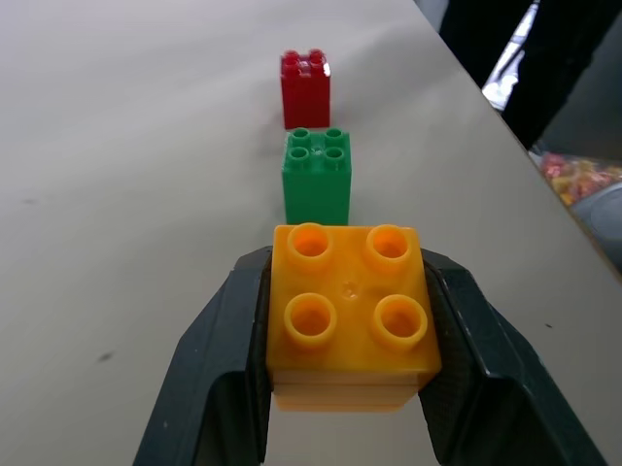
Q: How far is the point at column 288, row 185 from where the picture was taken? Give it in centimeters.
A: about 17.9 centimeters
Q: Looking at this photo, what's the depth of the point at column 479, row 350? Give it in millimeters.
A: about 63 millimeters
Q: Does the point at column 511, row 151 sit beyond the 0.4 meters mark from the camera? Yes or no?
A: no
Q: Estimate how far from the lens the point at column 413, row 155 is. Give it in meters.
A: about 0.234 meters
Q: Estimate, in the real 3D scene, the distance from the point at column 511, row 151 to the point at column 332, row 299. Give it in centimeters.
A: about 20.4 centimeters
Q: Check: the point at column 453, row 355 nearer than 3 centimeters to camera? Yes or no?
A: no
